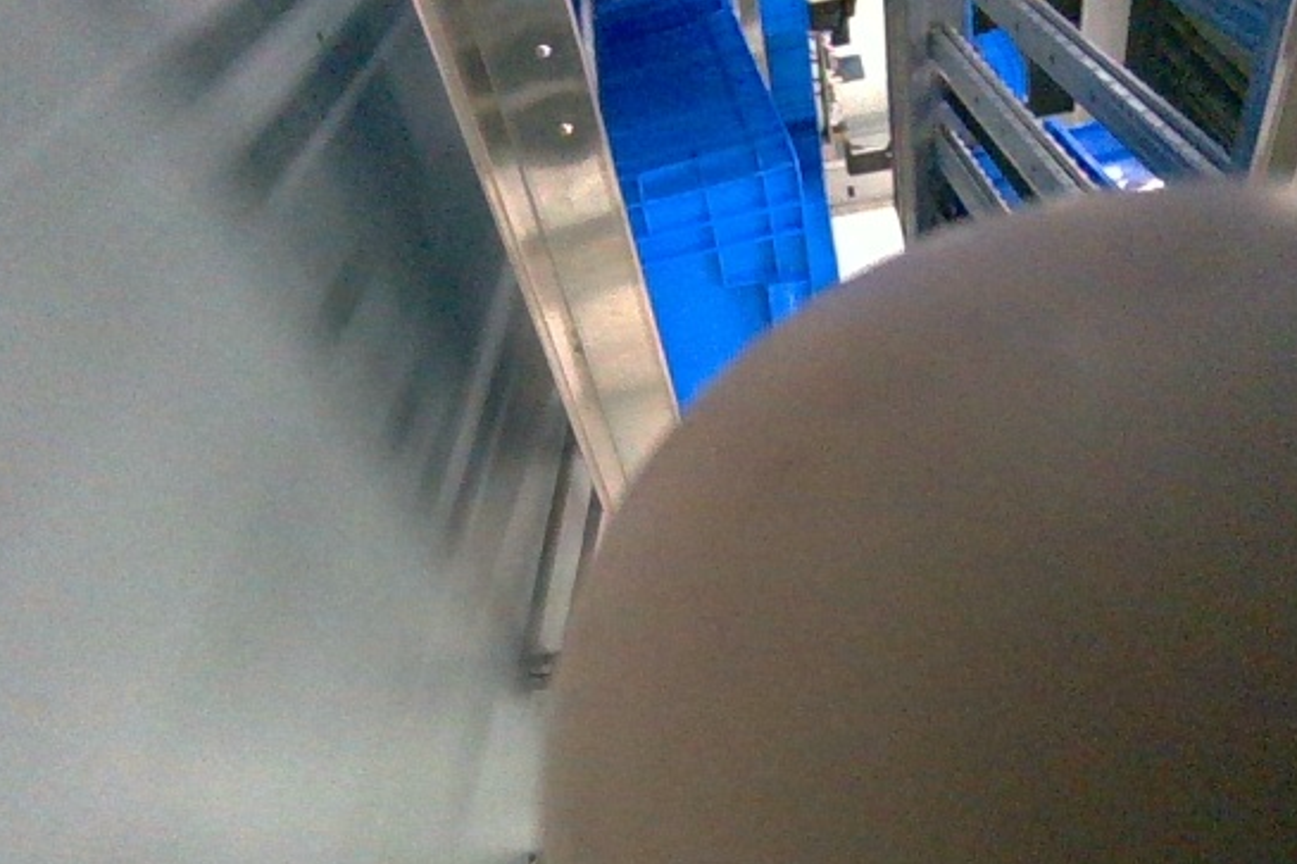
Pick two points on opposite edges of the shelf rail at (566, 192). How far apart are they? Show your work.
Actual size ~ 9.8 cm
Endpoints: (497, 217), (616, 175)
Size in the image = sqrt((616 - 497)**2 + (217 - 175)**2) = 126 px
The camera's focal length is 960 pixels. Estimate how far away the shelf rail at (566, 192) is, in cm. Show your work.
Depth = focal length * actual size / size in the image = 960 * 9.8 / 126 = 74.7 cm
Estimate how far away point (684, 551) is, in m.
0.08
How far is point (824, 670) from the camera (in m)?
0.07
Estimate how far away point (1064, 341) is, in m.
0.07
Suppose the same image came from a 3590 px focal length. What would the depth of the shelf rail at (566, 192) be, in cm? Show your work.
Depth = focal length * actual size / size in the image = 3590 * 9.8 / 126 = 279.2 cm
